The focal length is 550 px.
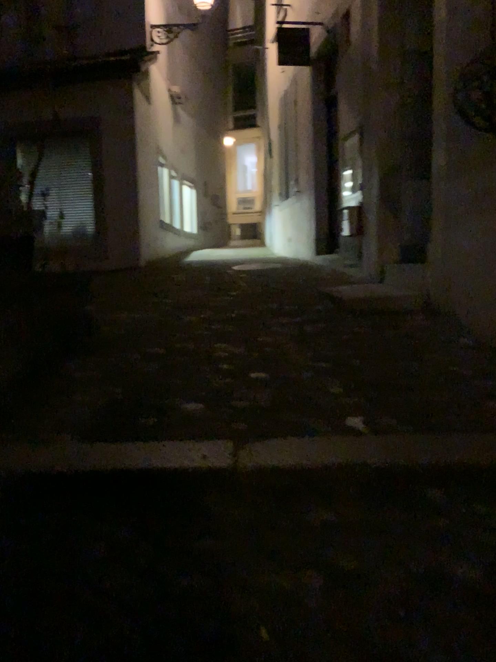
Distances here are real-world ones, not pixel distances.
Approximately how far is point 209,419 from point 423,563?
1.11 metres

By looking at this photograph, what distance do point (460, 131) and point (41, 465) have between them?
329 centimetres

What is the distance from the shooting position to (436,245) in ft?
13.6

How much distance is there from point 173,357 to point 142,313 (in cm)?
109

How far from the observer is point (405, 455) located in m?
2.14

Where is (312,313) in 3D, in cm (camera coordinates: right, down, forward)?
(52, -8, 431)

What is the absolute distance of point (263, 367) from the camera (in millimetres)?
3121

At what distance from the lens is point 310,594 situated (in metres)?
1.52

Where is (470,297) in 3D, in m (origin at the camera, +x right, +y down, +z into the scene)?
(1.48, -0.17, 3.63)

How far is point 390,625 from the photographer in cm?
143

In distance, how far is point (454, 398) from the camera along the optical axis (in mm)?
2686

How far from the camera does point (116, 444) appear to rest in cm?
220

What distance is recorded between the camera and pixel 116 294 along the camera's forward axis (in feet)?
15.9

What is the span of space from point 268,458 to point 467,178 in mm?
2516

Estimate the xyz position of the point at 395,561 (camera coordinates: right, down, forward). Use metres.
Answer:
(0.44, 0.71, 1.65)

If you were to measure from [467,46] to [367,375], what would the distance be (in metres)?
2.34

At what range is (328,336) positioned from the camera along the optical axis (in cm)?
369
